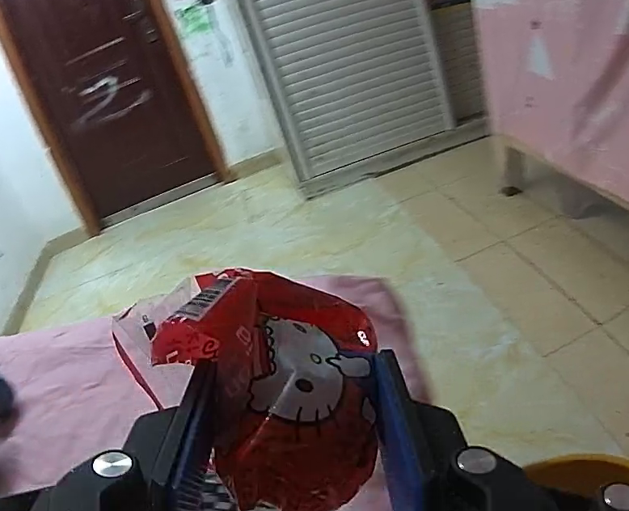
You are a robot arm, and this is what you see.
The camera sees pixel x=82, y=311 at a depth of 197 cm.
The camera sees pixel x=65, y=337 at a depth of 36 cm.
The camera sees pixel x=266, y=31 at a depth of 184 cm.
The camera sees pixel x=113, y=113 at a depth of 242 cm.
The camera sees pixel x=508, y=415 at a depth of 102 cm.
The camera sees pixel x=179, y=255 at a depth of 215 cm.
